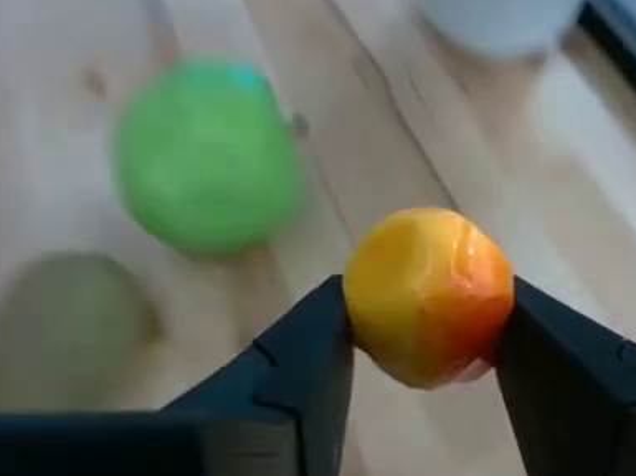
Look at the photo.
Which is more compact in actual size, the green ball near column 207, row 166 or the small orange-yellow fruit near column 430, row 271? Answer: small orange-yellow fruit
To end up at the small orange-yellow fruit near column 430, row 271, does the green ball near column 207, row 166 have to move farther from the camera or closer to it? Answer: closer
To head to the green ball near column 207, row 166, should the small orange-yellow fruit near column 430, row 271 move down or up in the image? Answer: up
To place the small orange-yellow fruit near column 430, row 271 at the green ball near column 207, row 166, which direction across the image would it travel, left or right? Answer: left
